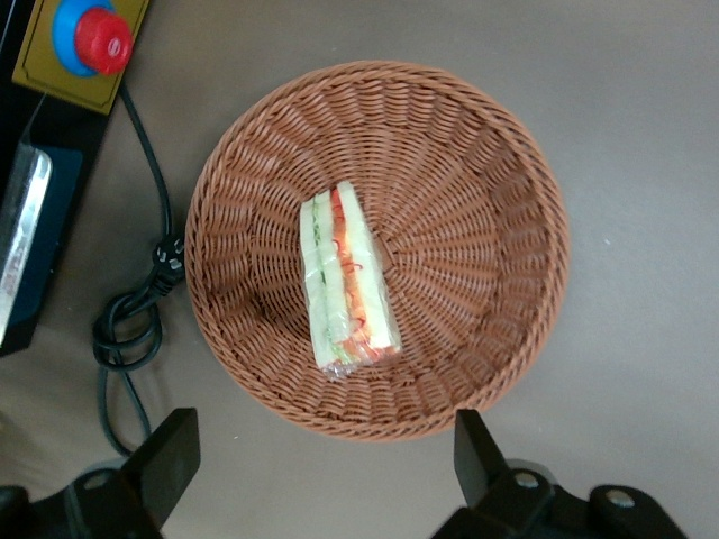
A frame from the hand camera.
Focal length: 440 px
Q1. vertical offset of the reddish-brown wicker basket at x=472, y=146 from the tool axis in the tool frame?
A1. 4.8 inches up

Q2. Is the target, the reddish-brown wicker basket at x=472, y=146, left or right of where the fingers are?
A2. Right

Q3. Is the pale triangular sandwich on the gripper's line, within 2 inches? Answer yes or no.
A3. Yes

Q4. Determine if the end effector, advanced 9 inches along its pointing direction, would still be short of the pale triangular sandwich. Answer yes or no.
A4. No

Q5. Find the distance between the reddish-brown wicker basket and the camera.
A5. Roughly 13.4 inches

